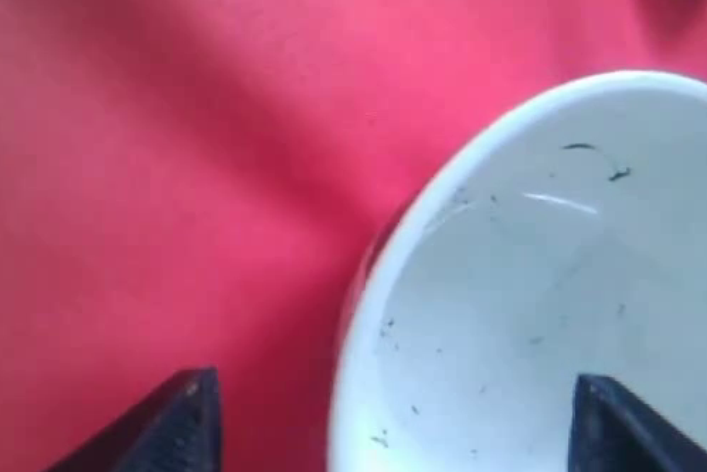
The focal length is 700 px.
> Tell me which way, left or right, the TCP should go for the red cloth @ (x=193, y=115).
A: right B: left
B
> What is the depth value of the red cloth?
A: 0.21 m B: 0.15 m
B
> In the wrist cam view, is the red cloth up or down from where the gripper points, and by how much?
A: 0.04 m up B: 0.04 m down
A
